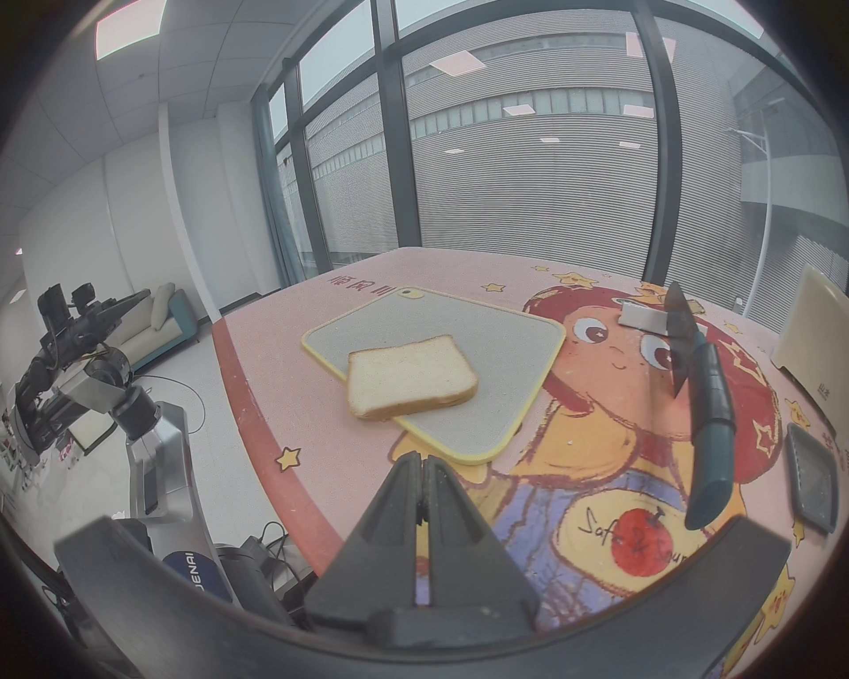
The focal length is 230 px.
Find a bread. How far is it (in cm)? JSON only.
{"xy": [420, 375], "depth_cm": 17.9}
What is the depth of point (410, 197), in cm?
141.5
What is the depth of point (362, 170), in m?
1.56
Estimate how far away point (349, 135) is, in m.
1.44
